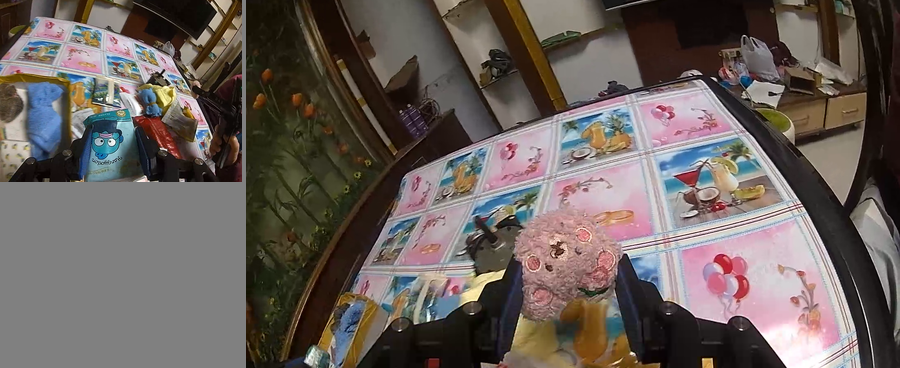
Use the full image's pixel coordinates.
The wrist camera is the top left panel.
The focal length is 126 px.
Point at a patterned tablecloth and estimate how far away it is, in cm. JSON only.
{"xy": [83, 55], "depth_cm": 37.8}
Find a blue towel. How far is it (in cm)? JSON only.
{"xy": [42, 117], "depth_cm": 16.6}
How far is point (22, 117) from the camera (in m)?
0.19
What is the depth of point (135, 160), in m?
0.09
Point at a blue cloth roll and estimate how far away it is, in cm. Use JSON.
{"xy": [151, 103], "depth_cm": 29.8}
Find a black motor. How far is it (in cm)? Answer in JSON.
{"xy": [158, 80], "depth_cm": 34.3}
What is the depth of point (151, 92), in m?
0.30
